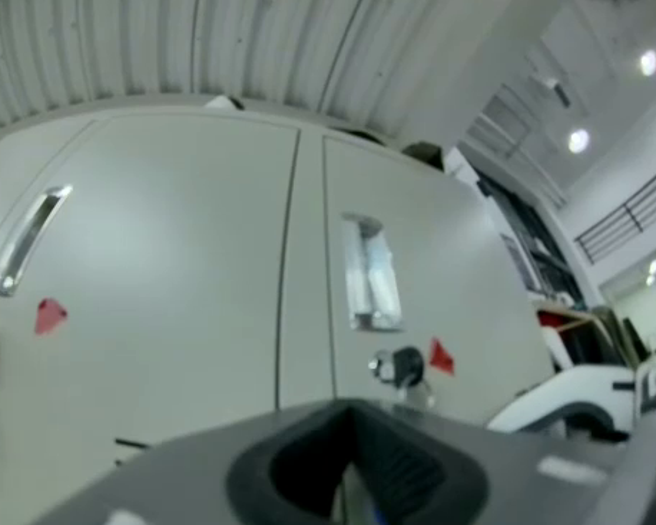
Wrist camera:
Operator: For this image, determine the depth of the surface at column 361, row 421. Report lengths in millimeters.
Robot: Estimated at 85 millimeters.
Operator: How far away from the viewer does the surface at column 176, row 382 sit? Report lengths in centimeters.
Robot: I'd estimate 8.9 centimeters.
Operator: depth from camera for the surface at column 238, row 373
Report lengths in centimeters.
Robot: Somewhere near 10.1 centimeters.
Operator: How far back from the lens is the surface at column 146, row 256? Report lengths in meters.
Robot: Approximately 0.122 meters.
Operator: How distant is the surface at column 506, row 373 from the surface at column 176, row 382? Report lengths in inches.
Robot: ~10.0 inches
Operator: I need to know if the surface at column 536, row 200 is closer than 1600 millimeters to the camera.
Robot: no
